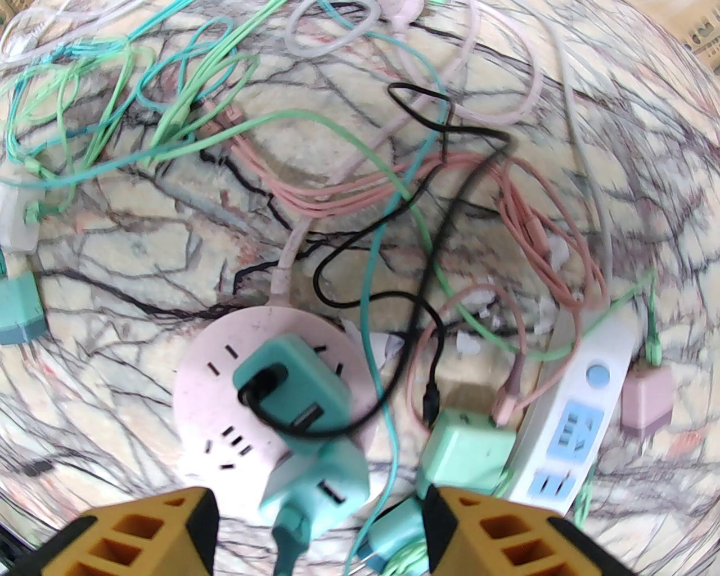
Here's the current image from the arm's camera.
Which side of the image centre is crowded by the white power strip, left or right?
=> right
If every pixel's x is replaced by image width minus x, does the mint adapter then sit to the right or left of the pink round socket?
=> left
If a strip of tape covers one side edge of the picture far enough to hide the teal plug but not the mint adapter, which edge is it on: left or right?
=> left
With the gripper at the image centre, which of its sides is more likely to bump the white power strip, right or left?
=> right
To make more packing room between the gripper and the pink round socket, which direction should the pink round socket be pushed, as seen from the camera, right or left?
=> left
